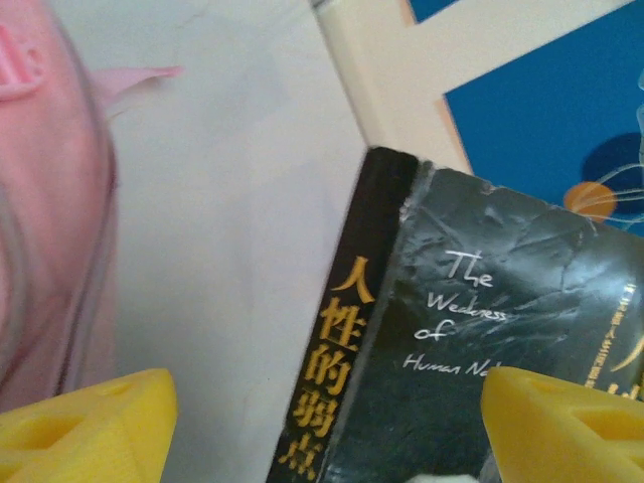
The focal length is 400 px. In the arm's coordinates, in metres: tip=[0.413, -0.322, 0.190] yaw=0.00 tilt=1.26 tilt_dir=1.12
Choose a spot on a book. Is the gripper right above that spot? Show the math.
Book: at (461, 277)
Going straight down, the gripper lands at: (329, 386)
Offset right in the picture ~ 0.015 m
Offset up in the picture ~ 0.025 m
Picture right, in the arm's axes = (cos(yaw), sin(yaw)) = (cos(0.00), sin(0.00)) = (1.000, 0.000)
Picture up, in the arm's axes = (-sin(yaw), cos(yaw)) = (0.000, 1.000)
Move = offset right * picture right + offset up * picture up = 0.015 * (1.000, 0.000) + 0.025 * (0.000, 1.000) = (0.015, 0.025) m
New position = tip + move = (0.413, -0.322) + (0.015, 0.025) = (0.428, -0.297) m
Length of the move = sqrt(0.015**2 + 0.025**2) = 0.029 m
Lined up (within 0.02 m)? 0.029 >= 0.02, so no
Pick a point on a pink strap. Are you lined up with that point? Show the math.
Pink strap: at (113, 83)
Going straight down, the gripper lands at: (329, 386)
Offset right in the picture ~ -0.032 m
Offset up in the picture ~ 0.212 m
Picture right, in the arm's axes = (cos(yaw), sin(yaw)) = (cos(0.00), sin(0.00)) = (1.000, 0.000)
Picture up, in the arm's axes = (-sin(yaw), cos(yaw)) = (0.000, 1.000)
Move = offset right * picture right + offset up * picture up = -0.032 * (1.000, 0.000) + 0.212 * (0.000, 1.000) = (-0.032, 0.212) m
New position = tip + move = (0.413, -0.322) + (-0.032, 0.212) = (0.381, -0.110) m
Length of the move = sqrt((-0.032)**2 + 0.212**2) = 0.214 m
Lined up (within 0.02 m)? 0.214 >= 0.02, so no
